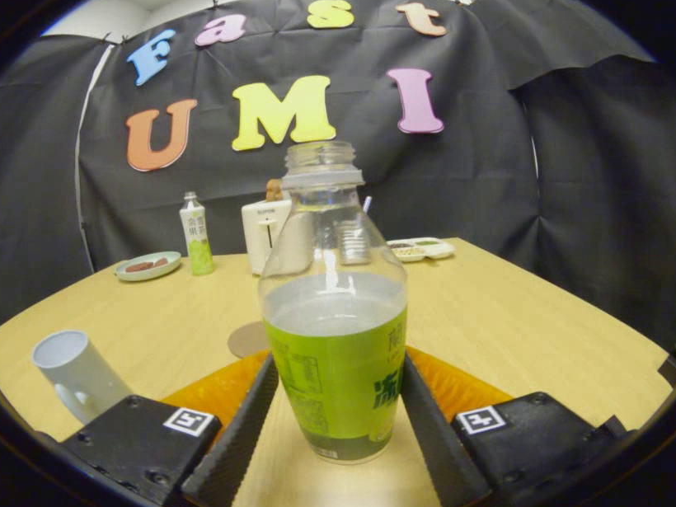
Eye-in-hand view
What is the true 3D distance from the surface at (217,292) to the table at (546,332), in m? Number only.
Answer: 0.536
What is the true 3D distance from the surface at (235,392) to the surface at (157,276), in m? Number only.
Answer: 0.616
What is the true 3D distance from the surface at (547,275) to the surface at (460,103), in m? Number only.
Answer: 0.725
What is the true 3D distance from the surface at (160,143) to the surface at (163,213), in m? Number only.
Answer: 0.301
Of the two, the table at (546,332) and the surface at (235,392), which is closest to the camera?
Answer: surface at (235,392)
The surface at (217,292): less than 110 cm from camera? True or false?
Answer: true
